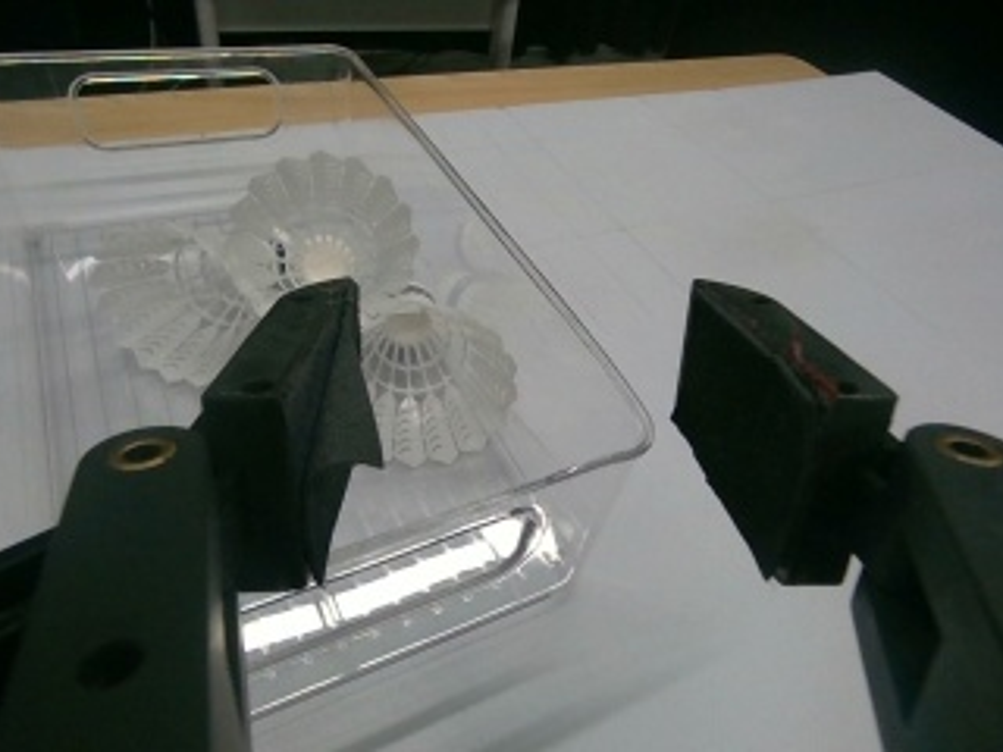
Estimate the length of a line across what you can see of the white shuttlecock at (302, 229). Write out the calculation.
Actual size ≈ 6.3 cm
Edge pixels: (228, 239), (408, 216)
Apparent size = sqrt((408 - 228)^2 + (239 - 216)^2) = 181 px
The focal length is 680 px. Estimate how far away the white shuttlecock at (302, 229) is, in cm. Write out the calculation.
Distance from the camera = focal length * actual size / apparent size = 680 * 6.3 / 181 = 23.7 cm
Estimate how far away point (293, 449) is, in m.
0.079
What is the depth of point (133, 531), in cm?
6.3
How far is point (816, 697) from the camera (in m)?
0.214
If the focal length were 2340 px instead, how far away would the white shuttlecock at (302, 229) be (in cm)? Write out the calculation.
Distance from the camera = focal length * actual size / apparent size = 2340 * 6.3 / 181 = 81.4 cm
